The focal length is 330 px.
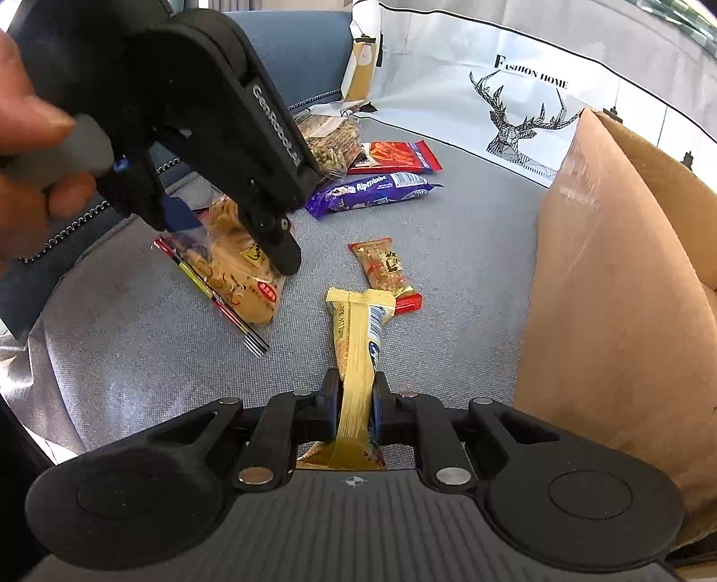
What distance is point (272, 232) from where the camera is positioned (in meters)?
0.151

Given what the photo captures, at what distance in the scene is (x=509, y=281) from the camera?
0.788 feet

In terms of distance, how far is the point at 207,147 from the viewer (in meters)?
0.100

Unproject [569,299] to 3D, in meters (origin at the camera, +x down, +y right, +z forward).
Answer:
(-0.001, 0.110, 0.148)

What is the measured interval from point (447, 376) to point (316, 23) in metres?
0.475

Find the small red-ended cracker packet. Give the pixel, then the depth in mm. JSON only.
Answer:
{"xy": [385, 273], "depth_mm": 211}

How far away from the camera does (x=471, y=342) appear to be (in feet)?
0.656

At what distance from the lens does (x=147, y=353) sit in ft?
0.555

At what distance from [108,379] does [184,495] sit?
0.158m

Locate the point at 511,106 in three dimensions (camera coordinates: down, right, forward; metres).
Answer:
(-0.303, 0.241, 0.416)

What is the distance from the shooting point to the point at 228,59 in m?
0.073

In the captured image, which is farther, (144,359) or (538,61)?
(538,61)

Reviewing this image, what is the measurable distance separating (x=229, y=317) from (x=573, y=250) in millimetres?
202

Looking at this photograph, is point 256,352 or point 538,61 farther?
point 538,61

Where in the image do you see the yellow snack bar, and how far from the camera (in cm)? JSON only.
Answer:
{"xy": [356, 340], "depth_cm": 14.3}

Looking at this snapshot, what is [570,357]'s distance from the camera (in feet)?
0.401

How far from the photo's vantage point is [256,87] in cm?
8.4

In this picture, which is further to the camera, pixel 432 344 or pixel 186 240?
pixel 432 344

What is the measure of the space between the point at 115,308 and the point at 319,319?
141 mm
